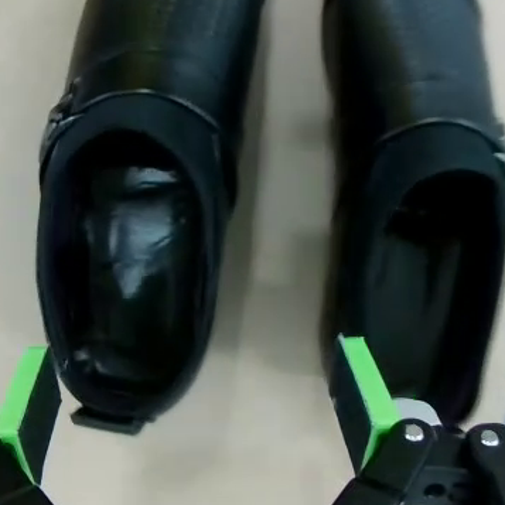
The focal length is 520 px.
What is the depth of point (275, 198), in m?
0.26
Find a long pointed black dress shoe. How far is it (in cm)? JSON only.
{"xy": [197, 26], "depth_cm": 19.2}
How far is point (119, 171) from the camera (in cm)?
19.7
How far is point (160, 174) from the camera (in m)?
0.20
